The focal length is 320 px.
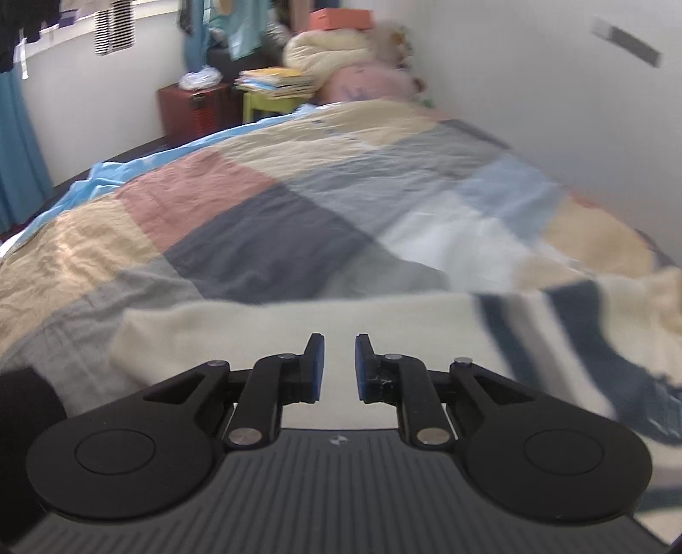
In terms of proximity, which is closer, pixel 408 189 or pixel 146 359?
pixel 146 359

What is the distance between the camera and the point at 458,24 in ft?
4.025

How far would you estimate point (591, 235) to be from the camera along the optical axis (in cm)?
45.1

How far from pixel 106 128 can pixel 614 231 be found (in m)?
2.200

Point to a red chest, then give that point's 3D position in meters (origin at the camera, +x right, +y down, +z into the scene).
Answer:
(196, 107), at (-0.699, -0.754, 1.256)

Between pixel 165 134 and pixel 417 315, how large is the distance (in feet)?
6.446

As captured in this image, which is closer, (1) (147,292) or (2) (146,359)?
(2) (146,359)

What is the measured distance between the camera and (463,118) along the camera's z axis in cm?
152.3

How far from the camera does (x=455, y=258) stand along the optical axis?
1.123ft

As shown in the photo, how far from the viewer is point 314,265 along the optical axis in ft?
0.996

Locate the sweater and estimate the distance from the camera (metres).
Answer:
(384, 324), 0.259 metres

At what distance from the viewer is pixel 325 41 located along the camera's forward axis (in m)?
1.289

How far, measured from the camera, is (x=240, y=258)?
0.299 meters

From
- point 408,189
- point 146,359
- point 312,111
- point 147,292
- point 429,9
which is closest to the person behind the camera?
point 146,359

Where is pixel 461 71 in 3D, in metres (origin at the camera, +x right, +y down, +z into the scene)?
(0.604, -1.027, 1.378)

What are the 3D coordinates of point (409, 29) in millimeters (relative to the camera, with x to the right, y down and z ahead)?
(357, -1333, 1404)

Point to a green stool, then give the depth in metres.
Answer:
(273, 102), 1.189 metres

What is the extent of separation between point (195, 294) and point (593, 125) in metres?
1.678

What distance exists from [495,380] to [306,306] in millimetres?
202

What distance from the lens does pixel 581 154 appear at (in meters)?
1.176
